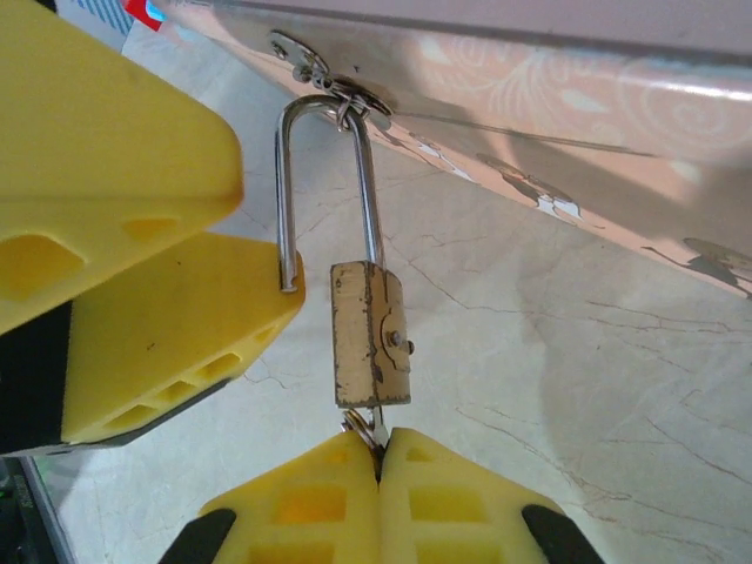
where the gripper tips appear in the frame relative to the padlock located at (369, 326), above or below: Below.
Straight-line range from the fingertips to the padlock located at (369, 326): 2.9 cm.
